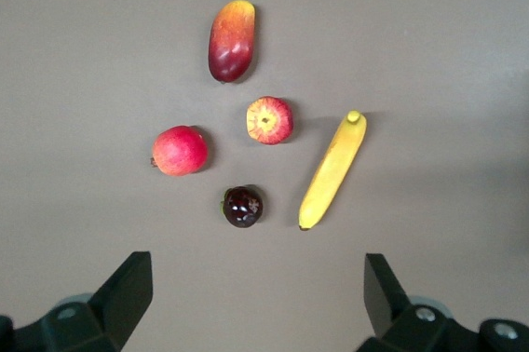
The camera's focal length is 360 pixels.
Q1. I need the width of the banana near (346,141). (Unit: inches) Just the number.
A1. 1.5

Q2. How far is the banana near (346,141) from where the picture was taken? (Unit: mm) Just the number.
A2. 499

